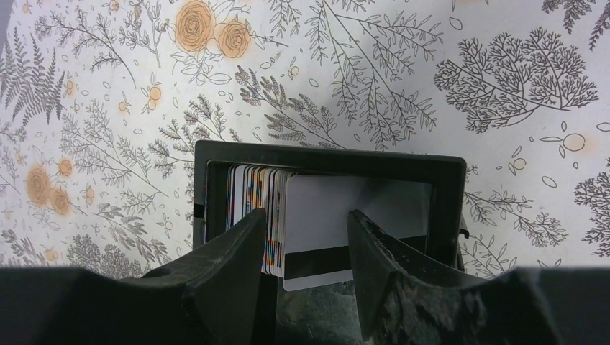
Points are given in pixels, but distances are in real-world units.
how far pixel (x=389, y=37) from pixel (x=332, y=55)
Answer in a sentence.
Pixel (x=332, y=55) lies at a distance from pixel (x=389, y=37) of about 3.7 centimeters.
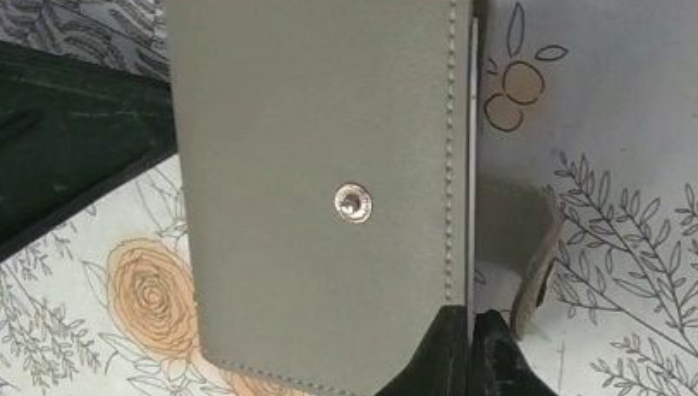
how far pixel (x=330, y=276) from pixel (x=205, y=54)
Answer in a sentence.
Pixel (x=205, y=54) lies at a distance from pixel (x=330, y=276) of about 5.6 centimeters.
